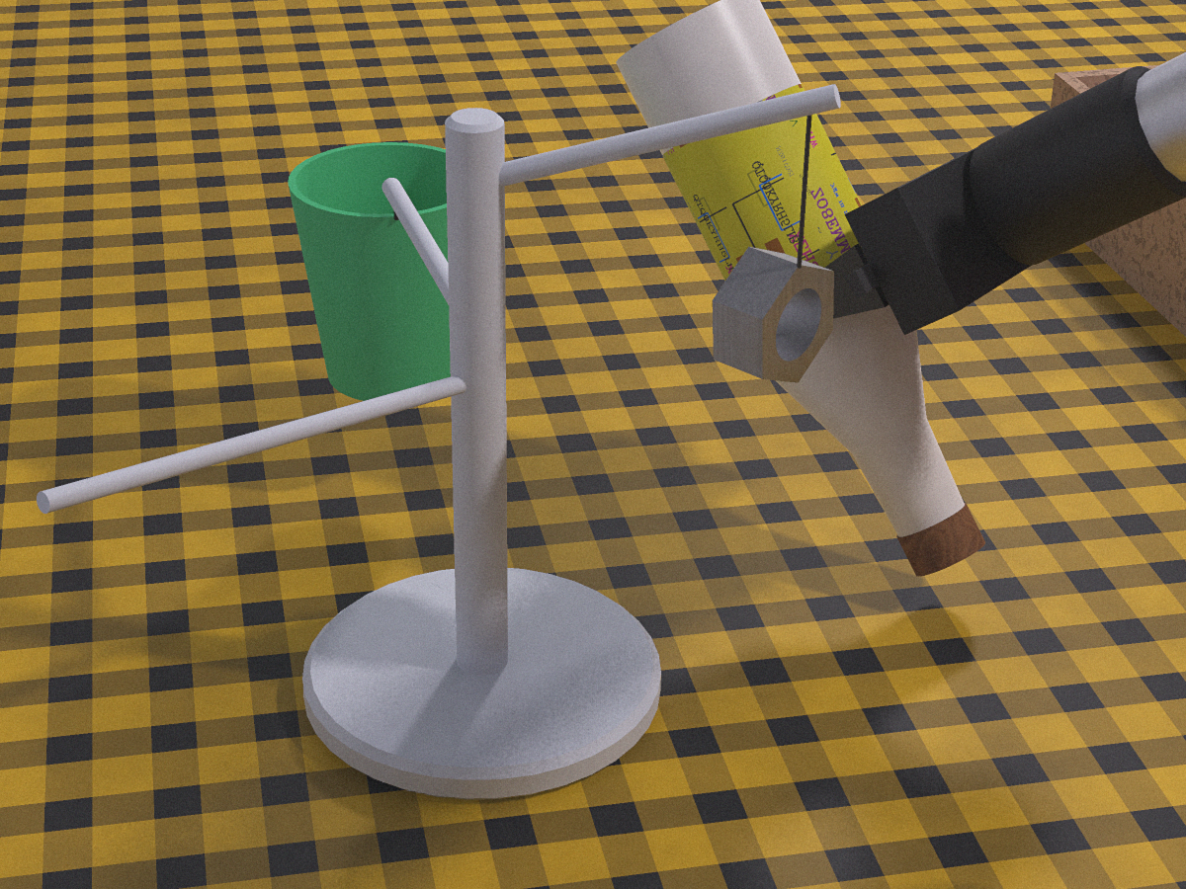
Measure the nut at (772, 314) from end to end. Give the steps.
Physical span: about 3.9 cm
Opposite edges: (751, 374), (793, 257)
Span in the image = sqrt((793 - 751)^2 + (374 - 257)^2) = 124 px
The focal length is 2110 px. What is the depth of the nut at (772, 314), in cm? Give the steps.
Depth = focal length * physical span / span in the image = 2110 * 3.9 / 124 = 66.4 cm
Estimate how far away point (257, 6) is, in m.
1.465
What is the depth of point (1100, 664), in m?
0.801
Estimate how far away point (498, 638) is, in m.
0.761
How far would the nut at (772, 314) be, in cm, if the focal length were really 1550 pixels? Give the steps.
Depth = focal length * physical span / span in the image = 1550 * 3.9 / 124 = 48.8 cm
